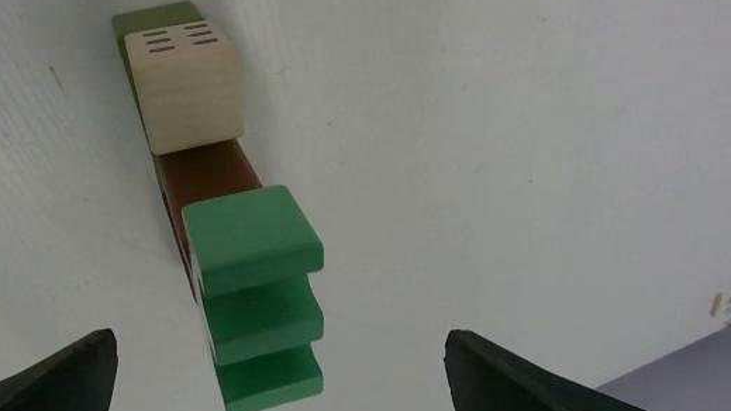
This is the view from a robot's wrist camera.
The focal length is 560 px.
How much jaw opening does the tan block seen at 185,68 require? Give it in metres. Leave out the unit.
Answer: 0.029
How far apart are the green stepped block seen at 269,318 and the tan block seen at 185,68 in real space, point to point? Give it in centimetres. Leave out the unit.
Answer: 7.3
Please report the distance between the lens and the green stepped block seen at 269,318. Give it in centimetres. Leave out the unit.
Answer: 14.2
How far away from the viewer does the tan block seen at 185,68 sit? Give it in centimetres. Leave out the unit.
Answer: 15.3
